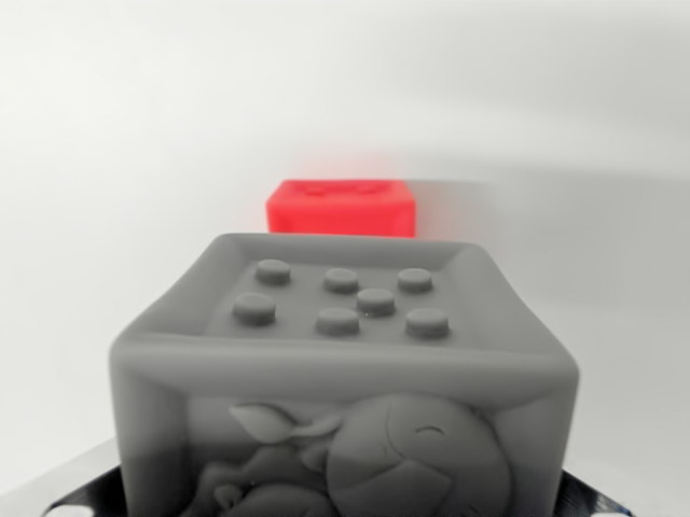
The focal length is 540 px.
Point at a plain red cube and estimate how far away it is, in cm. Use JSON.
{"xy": [350, 207], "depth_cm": 19.4}
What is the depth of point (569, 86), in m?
0.23
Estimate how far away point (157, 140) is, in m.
0.24
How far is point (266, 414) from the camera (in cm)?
7.0
